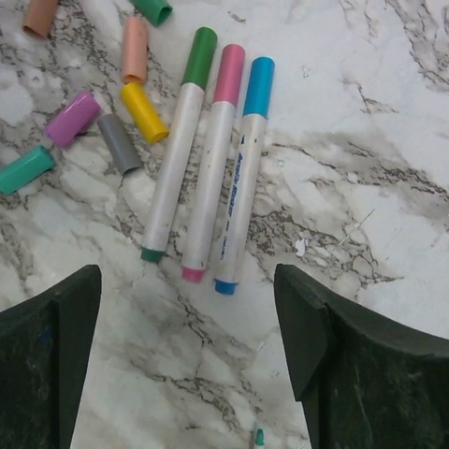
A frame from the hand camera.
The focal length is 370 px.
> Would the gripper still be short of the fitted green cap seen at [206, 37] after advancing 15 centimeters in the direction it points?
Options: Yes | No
No
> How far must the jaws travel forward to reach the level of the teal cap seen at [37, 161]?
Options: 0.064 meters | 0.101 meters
0.064 meters
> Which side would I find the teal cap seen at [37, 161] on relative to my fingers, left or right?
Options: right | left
left
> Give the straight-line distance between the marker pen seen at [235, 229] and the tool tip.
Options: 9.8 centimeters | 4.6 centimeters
4.6 centimeters
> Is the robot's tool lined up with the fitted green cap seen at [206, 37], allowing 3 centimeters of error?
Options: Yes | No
No
